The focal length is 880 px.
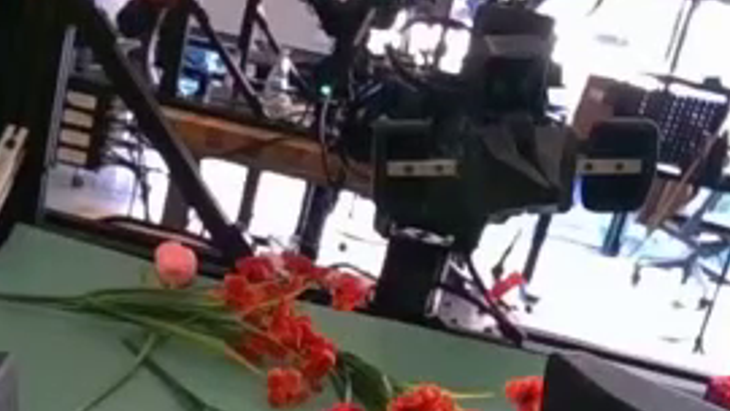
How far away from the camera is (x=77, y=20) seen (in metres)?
0.75

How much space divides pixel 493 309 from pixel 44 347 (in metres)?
0.41

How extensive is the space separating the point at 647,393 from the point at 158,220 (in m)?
0.88

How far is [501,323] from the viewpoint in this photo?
2.688 feet

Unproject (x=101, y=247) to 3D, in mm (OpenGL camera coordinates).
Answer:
(-246, -39, -791)

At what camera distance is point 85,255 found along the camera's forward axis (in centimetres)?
75.2

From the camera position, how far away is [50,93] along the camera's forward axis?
2.478ft

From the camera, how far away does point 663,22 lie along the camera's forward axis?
4.51 m

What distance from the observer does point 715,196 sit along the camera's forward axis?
4.55 m

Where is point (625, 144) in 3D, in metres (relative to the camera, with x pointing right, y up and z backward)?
(0.170, 0.040, -0.624)

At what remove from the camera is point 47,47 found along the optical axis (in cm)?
74.7

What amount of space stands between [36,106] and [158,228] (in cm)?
18.2

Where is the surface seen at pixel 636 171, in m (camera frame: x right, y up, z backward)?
(0.177, 0.022, -0.626)

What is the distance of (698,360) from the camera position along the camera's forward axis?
35.96 inches

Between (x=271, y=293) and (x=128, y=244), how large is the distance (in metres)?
0.24

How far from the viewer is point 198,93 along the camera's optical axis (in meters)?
2.17
